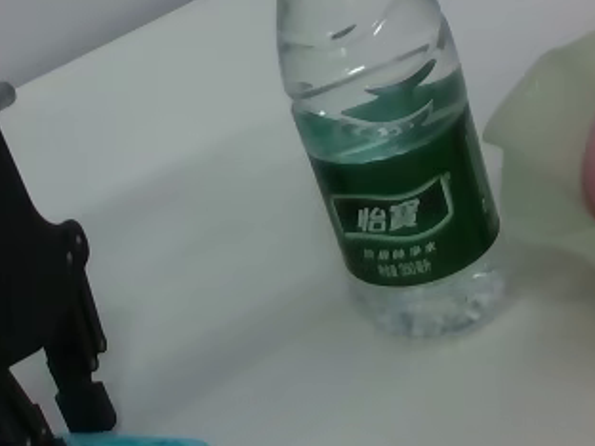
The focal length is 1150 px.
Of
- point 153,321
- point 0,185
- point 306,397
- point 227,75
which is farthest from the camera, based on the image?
point 227,75

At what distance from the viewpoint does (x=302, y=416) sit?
41.6cm

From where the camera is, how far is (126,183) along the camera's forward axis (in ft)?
2.04

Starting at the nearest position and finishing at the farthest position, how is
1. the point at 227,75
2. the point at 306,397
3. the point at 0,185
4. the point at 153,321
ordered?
1. the point at 0,185
2. the point at 306,397
3. the point at 153,321
4. the point at 227,75

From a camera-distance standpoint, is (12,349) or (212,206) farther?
(212,206)

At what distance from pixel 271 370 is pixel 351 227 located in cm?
7.4

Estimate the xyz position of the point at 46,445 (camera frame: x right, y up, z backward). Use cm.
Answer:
(-8.7, -7.7, -39.6)

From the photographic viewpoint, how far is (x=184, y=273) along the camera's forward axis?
1.718ft

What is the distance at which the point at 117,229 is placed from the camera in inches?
22.83

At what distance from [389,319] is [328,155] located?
0.07m

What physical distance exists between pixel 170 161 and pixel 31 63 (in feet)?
0.79

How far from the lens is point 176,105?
68.9 cm

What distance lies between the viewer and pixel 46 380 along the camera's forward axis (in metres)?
0.48

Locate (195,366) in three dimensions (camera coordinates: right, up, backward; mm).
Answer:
(-41, -58, -460)

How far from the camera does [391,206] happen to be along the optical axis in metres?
0.39

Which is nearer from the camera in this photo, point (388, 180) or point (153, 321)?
point (388, 180)

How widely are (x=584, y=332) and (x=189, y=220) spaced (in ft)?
0.73

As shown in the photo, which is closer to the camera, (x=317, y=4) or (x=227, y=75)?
(x=317, y=4)

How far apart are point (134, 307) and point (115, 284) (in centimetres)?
2.8

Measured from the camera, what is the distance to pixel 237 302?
1.610 feet

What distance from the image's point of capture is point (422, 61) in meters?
0.37

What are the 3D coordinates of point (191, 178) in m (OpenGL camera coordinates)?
(-0.055, 0.024, -0.602)

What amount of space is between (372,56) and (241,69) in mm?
345
